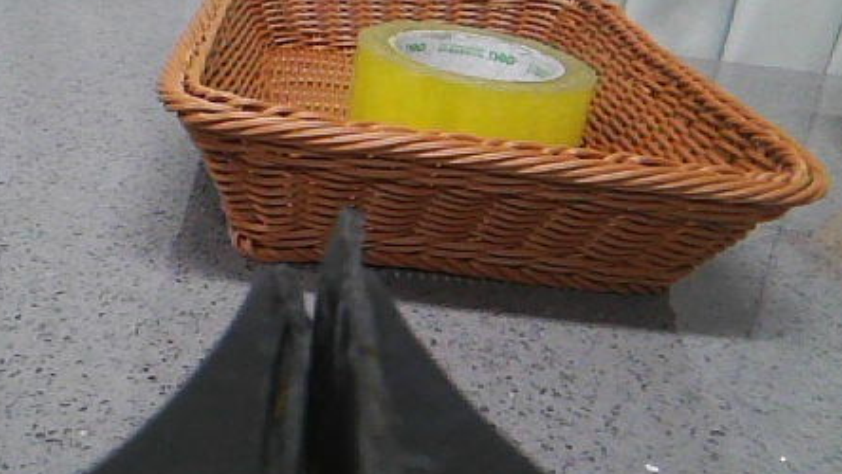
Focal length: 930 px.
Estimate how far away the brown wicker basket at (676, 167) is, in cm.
33.7
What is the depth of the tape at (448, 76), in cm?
40.3
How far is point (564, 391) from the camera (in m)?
0.297
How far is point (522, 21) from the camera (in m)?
0.615
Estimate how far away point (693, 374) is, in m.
0.317
